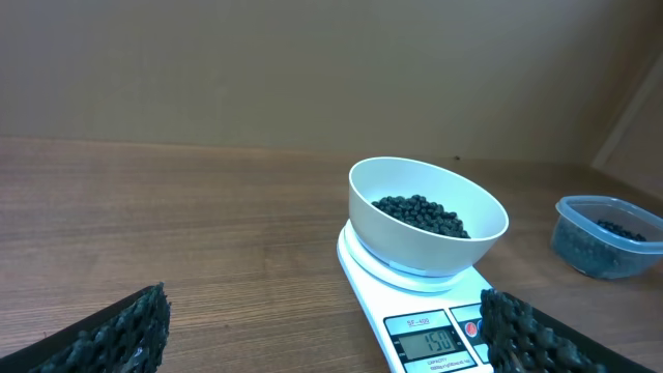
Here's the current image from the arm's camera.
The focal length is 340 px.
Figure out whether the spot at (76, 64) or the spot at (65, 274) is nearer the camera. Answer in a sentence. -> The spot at (65, 274) sits closer.
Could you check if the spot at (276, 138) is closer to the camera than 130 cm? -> Yes
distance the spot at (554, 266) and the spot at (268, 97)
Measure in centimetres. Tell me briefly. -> Straight line: 51.1 cm.
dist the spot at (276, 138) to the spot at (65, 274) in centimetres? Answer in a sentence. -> They're about 39.1 cm apart.
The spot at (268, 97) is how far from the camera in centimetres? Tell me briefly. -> Approximately 58.4 cm.
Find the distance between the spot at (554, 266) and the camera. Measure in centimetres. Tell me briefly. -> 46.1 cm or so.
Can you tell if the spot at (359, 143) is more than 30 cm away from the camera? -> Yes
